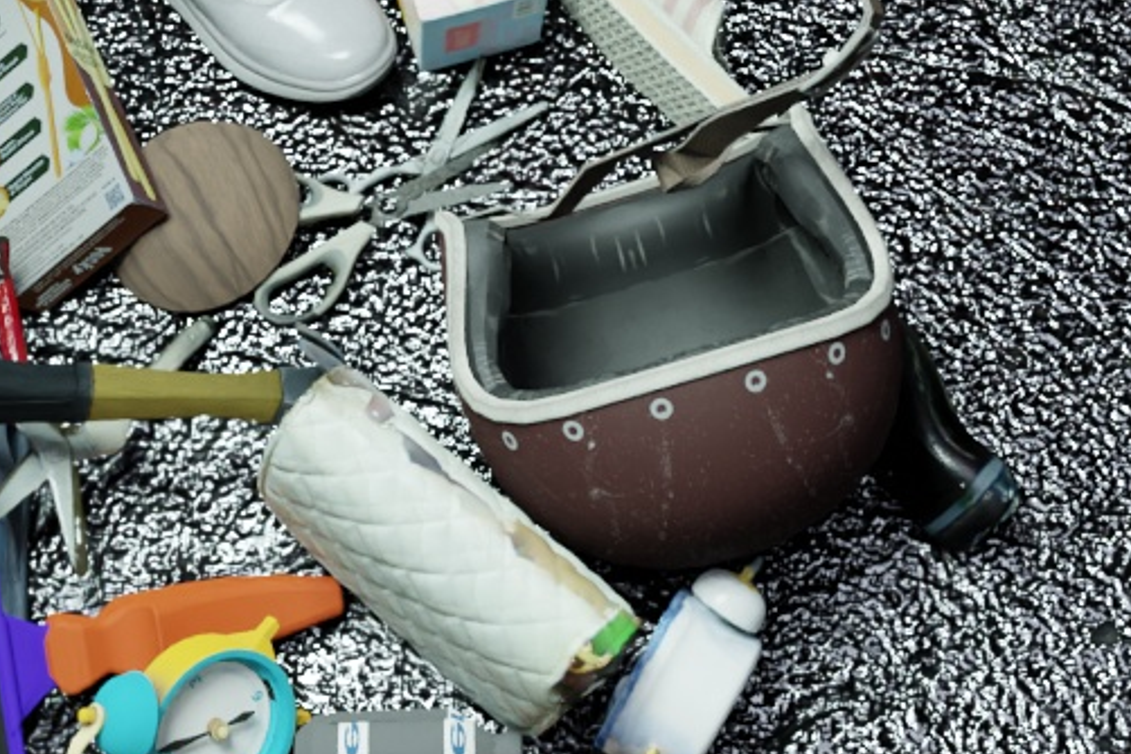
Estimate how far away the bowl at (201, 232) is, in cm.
117.7
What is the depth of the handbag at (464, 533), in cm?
100.5
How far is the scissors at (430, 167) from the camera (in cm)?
120.2
